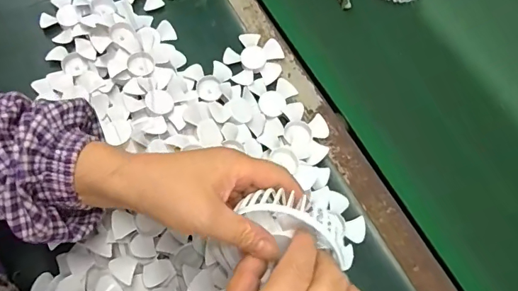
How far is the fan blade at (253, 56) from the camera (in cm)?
50.7
